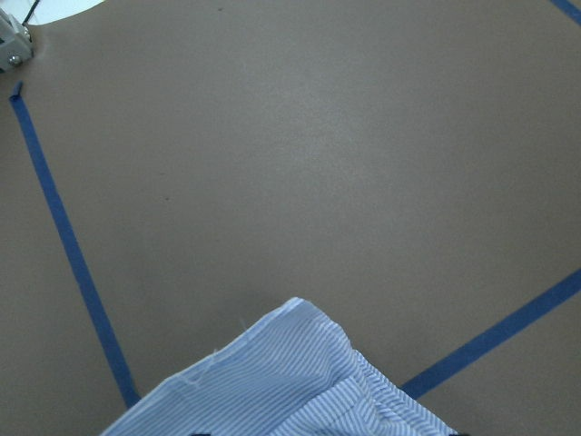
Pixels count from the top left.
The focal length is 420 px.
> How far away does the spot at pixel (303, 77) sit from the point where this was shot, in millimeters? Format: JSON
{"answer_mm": 320}
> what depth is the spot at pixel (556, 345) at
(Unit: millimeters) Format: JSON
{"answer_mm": 231}
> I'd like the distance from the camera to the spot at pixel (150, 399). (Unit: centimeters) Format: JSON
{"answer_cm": 23.5}
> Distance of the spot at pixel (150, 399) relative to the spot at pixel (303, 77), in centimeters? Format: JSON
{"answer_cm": 24.1}
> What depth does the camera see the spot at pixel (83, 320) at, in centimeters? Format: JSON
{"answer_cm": 27.4}
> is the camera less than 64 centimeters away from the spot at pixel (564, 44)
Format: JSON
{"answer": true}
